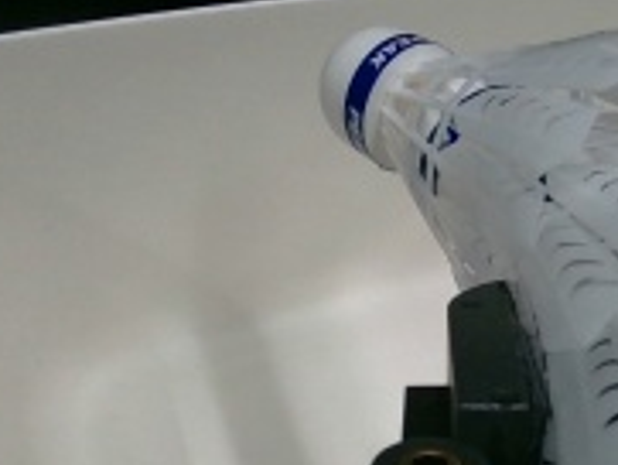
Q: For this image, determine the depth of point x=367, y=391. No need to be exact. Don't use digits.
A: Thirty-one centimetres
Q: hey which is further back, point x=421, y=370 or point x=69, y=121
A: Point x=421, y=370
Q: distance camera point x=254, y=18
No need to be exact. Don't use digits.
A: Twenty-three centimetres
